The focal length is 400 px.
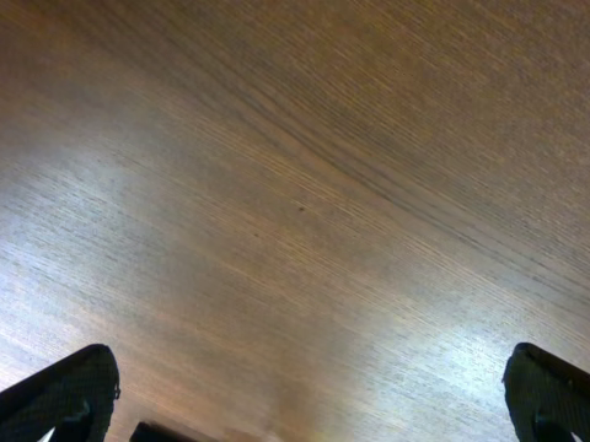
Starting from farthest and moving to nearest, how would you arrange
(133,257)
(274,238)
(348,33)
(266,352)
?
(266,352), (133,257), (274,238), (348,33)

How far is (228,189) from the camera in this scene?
0.902 ft

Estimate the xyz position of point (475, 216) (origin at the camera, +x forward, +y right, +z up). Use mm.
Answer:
(255, 118, 3)

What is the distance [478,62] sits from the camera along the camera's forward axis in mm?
216

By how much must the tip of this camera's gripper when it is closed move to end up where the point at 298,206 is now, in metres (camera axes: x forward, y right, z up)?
(0.177, -0.002, 0.044)

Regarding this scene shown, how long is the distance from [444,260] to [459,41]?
5.52 inches

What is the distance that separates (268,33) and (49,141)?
6.70 inches

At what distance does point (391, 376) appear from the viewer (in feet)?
1.06

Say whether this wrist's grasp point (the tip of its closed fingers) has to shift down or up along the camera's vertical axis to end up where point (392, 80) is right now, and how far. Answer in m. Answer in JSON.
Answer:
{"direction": "up", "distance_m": 0.115}

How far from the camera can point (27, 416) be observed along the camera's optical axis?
0.07 m

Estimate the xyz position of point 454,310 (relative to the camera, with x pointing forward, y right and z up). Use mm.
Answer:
(288, 118, -66)

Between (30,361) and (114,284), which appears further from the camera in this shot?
(30,361)

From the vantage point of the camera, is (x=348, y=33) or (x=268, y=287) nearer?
(x=348, y=33)

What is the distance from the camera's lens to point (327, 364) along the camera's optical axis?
329 millimetres

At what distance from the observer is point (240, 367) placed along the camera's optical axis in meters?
0.35

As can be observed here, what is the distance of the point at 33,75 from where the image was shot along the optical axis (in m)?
0.26

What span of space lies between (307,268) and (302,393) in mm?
130

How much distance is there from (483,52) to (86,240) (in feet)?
0.99

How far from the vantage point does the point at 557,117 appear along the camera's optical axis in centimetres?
22.1

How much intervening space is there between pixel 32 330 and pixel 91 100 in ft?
0.75

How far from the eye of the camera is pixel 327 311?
1.003 feet

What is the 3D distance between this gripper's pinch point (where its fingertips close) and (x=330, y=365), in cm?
25.1

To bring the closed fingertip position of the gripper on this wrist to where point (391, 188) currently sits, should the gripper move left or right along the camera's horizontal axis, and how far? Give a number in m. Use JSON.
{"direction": "right", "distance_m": 0.059}

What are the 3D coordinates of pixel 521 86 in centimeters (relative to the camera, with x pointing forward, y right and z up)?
(21.8, 12.8, 7.6)

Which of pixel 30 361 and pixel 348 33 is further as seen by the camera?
pixel 30 361

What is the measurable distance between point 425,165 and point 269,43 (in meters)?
0.12

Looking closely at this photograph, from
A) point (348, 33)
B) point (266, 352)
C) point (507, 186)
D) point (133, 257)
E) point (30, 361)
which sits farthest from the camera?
point (30, 361)
